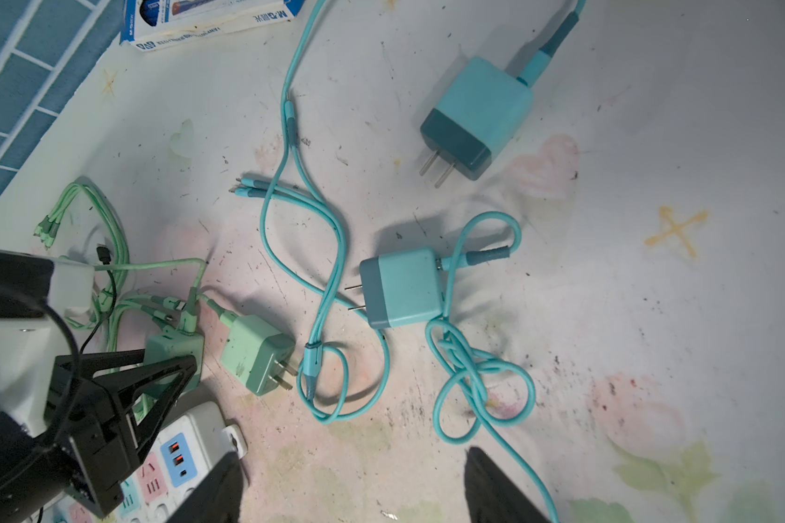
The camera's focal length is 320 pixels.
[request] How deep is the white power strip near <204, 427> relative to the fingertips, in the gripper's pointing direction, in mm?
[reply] 120
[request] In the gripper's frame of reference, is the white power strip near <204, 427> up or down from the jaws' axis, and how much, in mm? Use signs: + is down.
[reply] 124
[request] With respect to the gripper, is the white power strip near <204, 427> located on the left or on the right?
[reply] left
